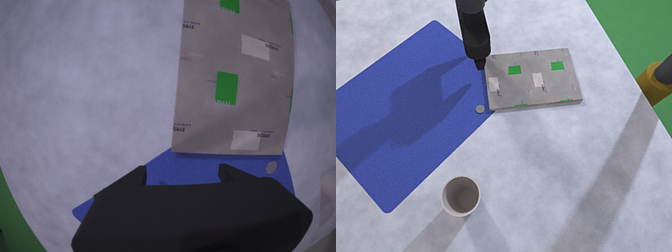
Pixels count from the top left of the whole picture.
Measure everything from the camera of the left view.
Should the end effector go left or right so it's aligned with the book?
For alignment with the book, the direction of travel is right.

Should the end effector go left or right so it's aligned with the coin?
For alignment with the coin, the direction of travel is right.

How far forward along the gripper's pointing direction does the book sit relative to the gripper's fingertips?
To be level with the book, the gripper must still advance 0.7 inches.

